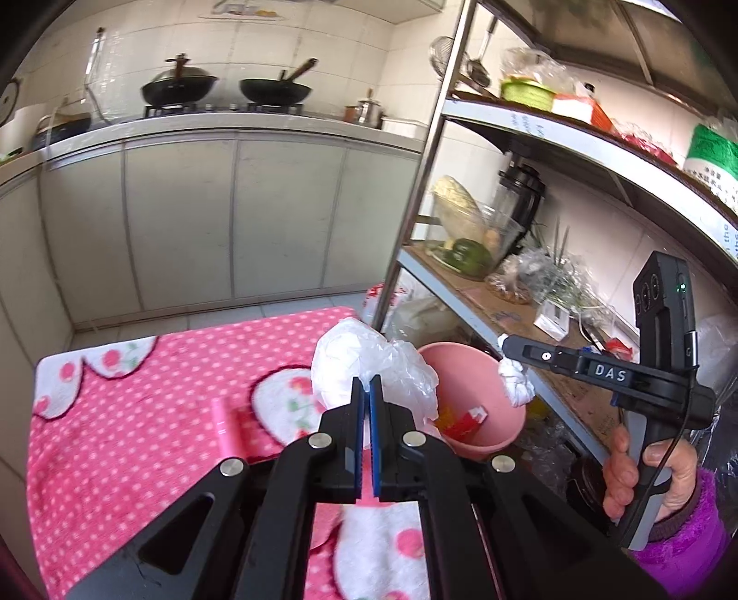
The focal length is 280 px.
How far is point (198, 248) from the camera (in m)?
0.873
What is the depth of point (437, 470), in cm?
6.5
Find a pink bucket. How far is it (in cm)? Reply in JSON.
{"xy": [470, 382], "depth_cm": 53.5}
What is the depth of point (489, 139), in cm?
60.8
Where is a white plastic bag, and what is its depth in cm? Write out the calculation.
Location: (349, 351)
Opposite edges: (313, 357), (436, 385)
Size in pixels = sqrt((436 - 313)^2 + (385 - 357)^2) = 126 px
Actual size: about 6.3 cm
Depth = focal length * actual size / size in pixels = 280 * 6.3 / 126 = 14.0 cm
